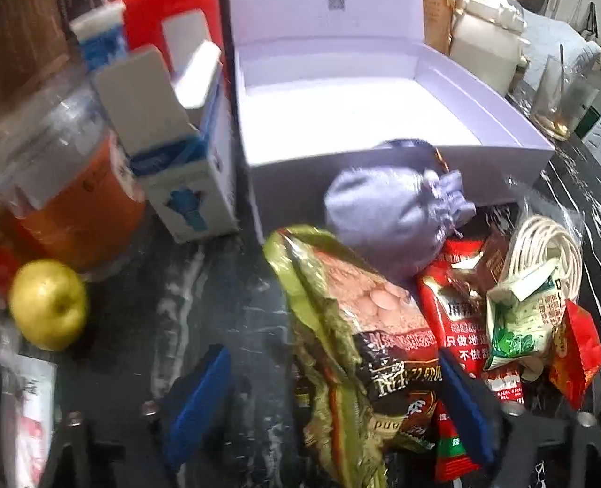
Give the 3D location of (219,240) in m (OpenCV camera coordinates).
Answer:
(-0.050, -0.003, 0.173)

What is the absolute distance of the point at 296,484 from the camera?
9.5 cm

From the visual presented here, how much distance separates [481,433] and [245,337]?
0.373 ft

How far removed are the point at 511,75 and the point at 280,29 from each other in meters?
0.290

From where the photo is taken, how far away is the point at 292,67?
10.82 inches

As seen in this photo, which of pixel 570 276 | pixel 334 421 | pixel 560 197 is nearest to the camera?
pixel 334 421

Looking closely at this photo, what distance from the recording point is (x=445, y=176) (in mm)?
136

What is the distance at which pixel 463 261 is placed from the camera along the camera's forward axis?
0.438 ft

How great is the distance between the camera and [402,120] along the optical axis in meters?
0.242

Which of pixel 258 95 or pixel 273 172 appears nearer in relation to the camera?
pixel 273 172

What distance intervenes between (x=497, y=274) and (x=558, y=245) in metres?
0.060

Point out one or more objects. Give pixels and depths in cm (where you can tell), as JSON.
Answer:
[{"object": "yellow apple", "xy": [48, 304]}, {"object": "green-gold snack bag", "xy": [353, 351], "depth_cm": 7.6}, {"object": "green-white packet", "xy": [522, 323], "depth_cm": 10.3}, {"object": "open lilac box", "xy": [358, 107], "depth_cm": 25.4}, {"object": "lilac drawstring pouch", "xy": [390, 215], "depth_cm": 12.2}, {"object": "blue-white carton", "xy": [179, 178], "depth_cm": 13.2}]

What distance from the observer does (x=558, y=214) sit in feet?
0.463

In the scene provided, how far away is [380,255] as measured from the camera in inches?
5.02

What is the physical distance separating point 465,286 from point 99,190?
7.79 inches

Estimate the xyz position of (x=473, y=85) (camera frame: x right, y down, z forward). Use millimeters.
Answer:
(164, -163, 216)

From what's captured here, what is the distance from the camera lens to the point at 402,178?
124mm

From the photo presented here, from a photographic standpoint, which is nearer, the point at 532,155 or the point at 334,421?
the point at 334,421
